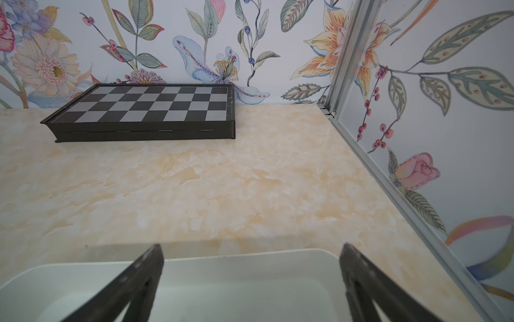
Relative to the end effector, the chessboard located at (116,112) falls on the left.
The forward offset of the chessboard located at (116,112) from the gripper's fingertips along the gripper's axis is 0.259 m.
